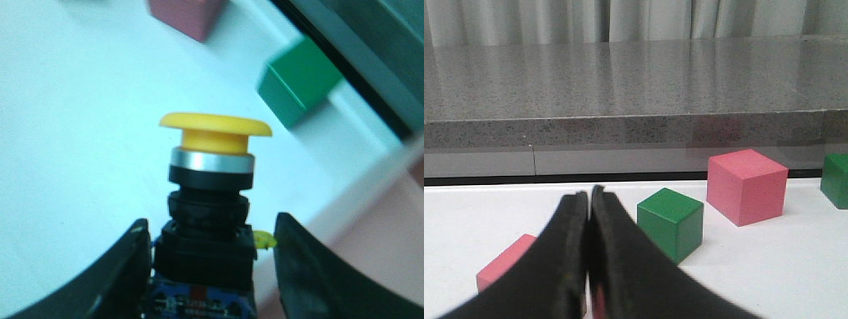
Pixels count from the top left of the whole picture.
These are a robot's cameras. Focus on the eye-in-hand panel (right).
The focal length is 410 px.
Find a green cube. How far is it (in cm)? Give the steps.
Pixel: (671, 224)
Edge pixels: (651, 195), (700, 245)
Apparent span = sqrt((700 - 651)^2 + (245 - 195)^2) = 70 px
True span ≈ 6.9 cm
Depth = focal length * true span / apparent span = 410 * 6.9 / 70 = 40.4 cm
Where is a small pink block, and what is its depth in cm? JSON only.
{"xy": [509, 257], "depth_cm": 33.1}
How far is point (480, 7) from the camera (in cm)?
106.4
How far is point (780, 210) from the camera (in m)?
0.468
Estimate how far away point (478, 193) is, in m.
0.551
